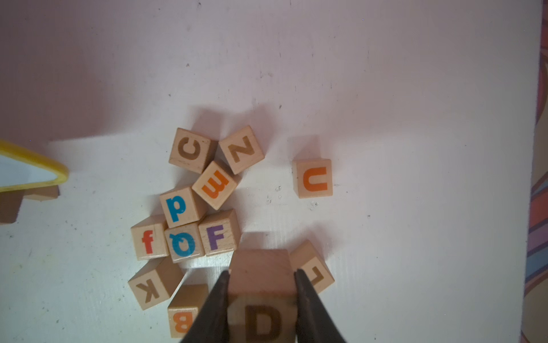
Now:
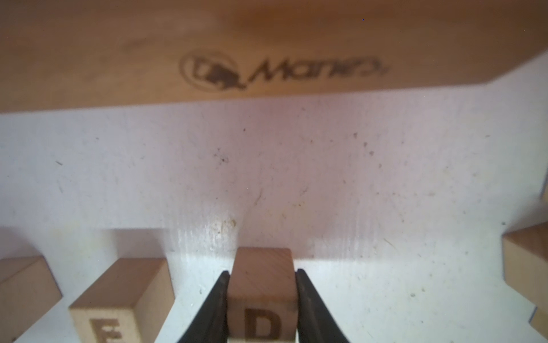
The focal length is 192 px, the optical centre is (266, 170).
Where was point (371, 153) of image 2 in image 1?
[73, 226]
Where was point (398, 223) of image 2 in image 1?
[96, 258]
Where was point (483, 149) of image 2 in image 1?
[121, 221]
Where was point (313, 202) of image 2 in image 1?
[53, 251]
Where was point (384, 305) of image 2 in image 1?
[104, 305]
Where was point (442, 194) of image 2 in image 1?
[111, 242]
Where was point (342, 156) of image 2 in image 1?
[61, 228]
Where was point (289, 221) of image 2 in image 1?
[43, 262]
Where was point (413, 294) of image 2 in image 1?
[117, 297]
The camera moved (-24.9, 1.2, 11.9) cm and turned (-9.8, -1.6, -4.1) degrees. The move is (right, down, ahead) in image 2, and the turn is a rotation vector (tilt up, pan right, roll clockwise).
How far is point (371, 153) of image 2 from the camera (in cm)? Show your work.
In image 1: (73, 226)
Lens distortion: small
With the camera's turn undone = (73, 226) rotated by (9.8, 1.6, 4.1) degrees = (86, 178)
Disparity in x = 86 − 371 = -285 px
Pixels from centre = 86 − 266 = -180 px
Depth = (focal length × move right − pixels from centre × move ahead) / disparity = (192 × (-24.9) − (-180) × 11.9) / (-285) = (-4780.8 − (-2142)) / (-285) = -2638.8 / (-285) = 9.3 cm
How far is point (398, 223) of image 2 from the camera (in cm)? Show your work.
In image 1: (96, 258)
Lens distortion: small, but non-square pixels can throw off triangulation
Depth ≈ 10.1 cm
